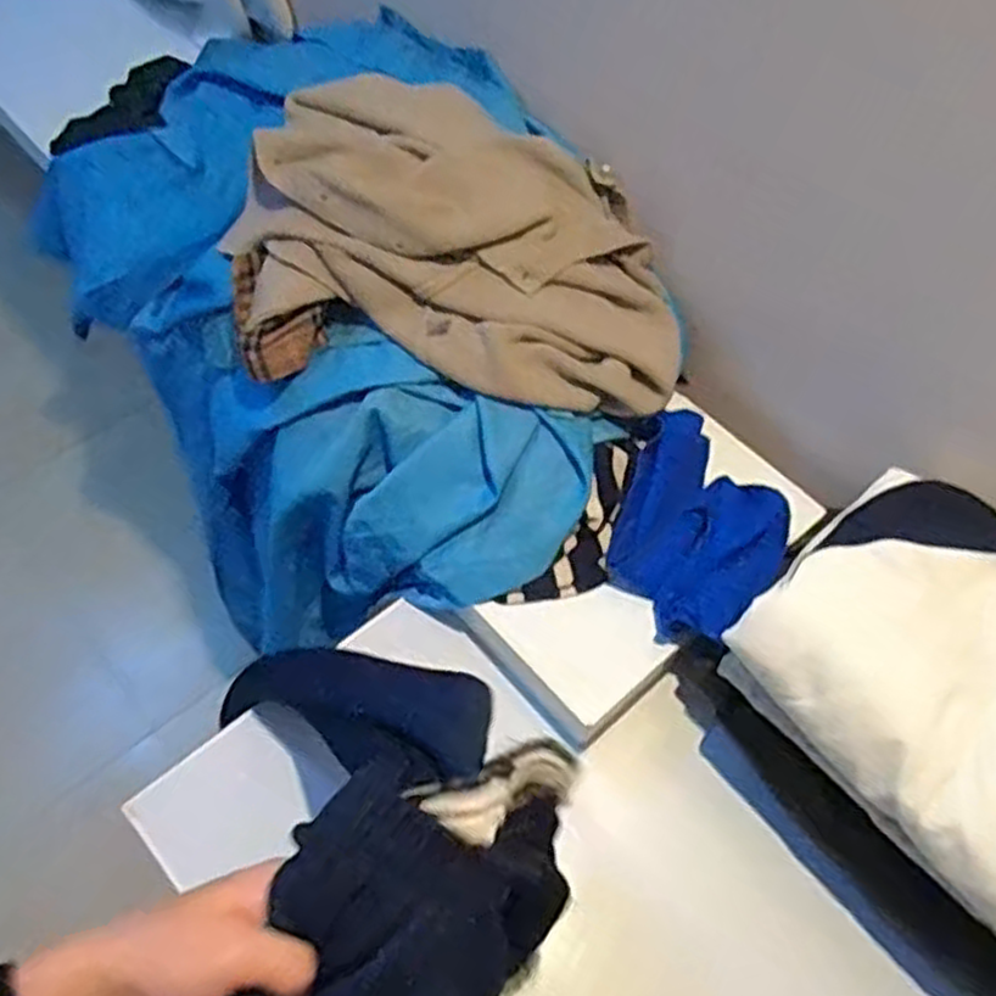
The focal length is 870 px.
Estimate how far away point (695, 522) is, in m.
0.70
